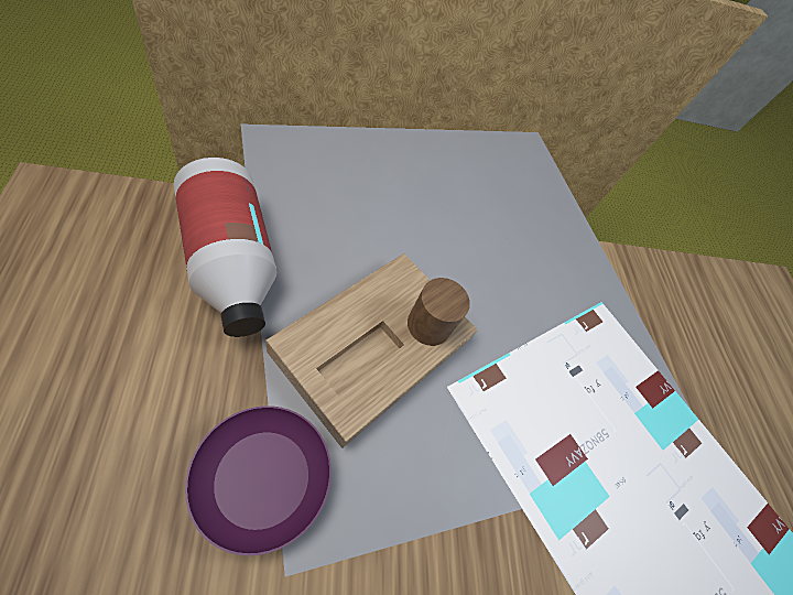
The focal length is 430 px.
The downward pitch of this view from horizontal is 57 deg.
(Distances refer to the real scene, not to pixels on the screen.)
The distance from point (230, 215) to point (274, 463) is 0.187 m.
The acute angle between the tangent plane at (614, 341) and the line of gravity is 90 deg.
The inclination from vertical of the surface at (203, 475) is 41 deg.
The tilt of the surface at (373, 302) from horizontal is 0 deg.
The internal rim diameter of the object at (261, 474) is 0.089 m.
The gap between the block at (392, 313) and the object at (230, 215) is 0.009 m.
